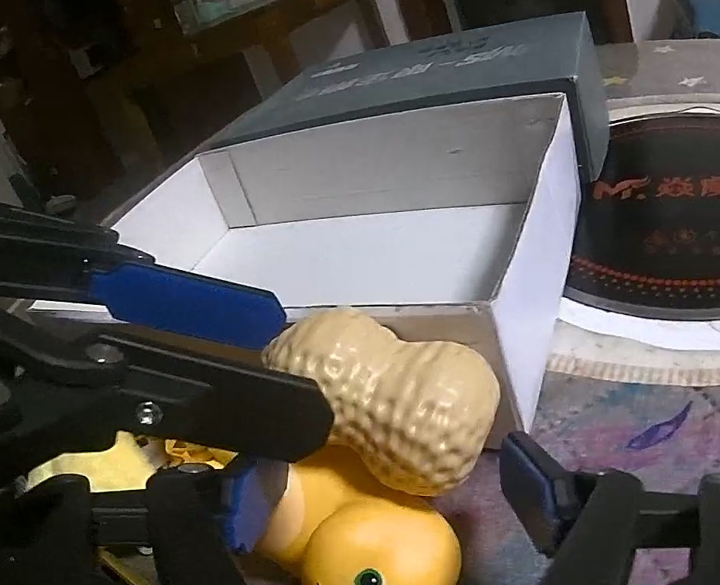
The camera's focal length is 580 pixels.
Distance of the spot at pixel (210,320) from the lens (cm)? 17.5
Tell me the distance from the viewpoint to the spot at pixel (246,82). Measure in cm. 261.1
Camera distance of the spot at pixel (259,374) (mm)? 113
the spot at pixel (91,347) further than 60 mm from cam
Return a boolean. true
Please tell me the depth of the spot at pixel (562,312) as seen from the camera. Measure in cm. 25.5
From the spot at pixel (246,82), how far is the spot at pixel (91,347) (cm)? 276.5
